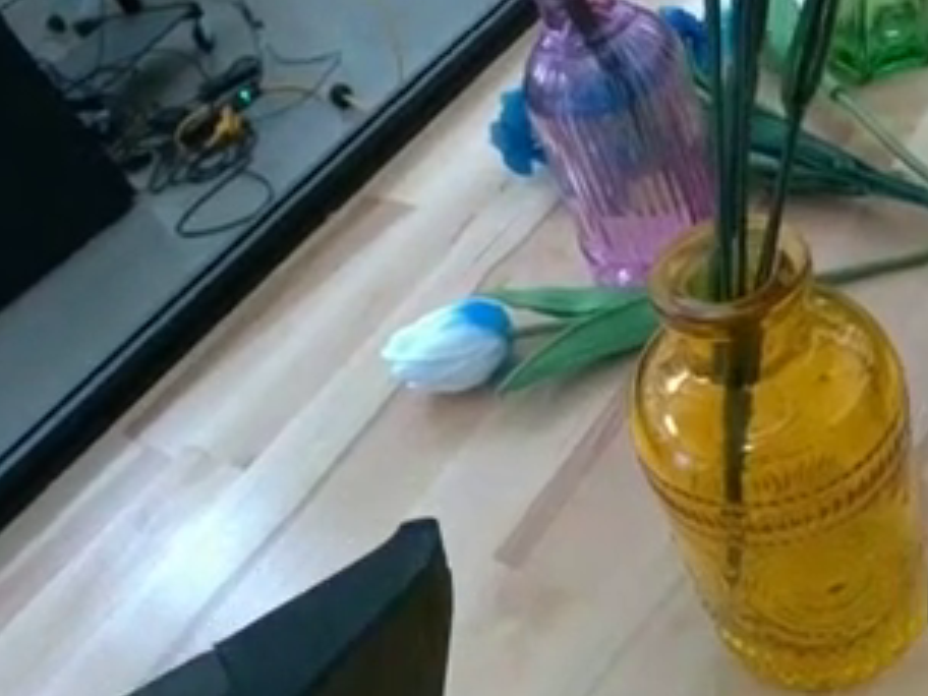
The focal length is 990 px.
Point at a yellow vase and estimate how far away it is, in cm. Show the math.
Position in the image: (804, 554)
Edge pixels: (648, 475), (907, 438)
Span in the image = sqrt((907 - 648)^2 + (475 - 438)^2) = 262 px
True span ≈ 5.8 cm
Distance = focal length * true span / span in the image = 990 * 5.8 / 262 = 21.9 cm
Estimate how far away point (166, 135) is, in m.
2.849
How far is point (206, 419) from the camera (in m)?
0.438
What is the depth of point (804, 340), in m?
0.208
